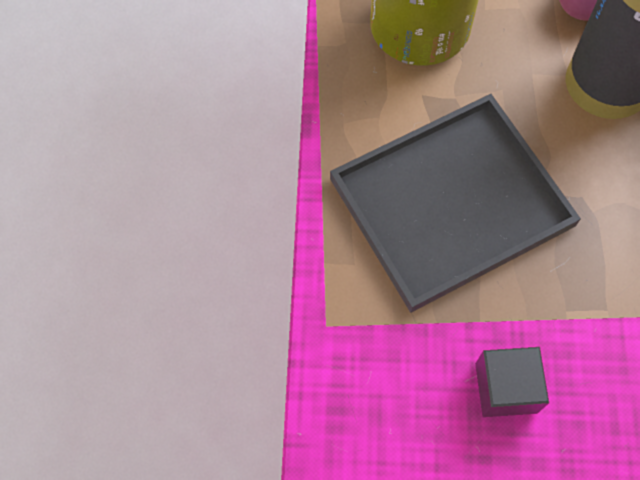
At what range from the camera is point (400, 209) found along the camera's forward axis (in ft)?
1.669

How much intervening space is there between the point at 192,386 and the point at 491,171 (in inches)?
29.99

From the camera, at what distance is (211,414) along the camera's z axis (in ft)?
3.827

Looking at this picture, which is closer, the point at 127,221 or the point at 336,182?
the point at 336,182

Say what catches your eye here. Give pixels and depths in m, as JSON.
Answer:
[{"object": "tray", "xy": [452, 201], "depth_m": 0.510}]

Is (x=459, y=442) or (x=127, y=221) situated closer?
(x=459, y=442)

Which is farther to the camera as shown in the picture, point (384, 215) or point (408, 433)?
point (384, 215)

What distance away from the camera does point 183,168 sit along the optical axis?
1.313m

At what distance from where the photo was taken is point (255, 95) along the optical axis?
4.466ft

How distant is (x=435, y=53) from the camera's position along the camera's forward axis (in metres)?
0.533

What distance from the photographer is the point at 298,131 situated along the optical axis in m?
1.335

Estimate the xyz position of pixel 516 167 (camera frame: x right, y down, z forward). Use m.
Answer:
(0.120, -0.044, 0.518)

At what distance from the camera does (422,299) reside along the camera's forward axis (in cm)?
47.8

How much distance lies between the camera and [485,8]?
56.8 centimetres

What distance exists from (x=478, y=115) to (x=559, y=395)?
7.04 inches

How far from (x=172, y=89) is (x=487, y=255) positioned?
0.966 m

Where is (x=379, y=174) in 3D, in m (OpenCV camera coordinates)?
(0.036, -0.040, 0.518)

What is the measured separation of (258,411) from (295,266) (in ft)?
2.317
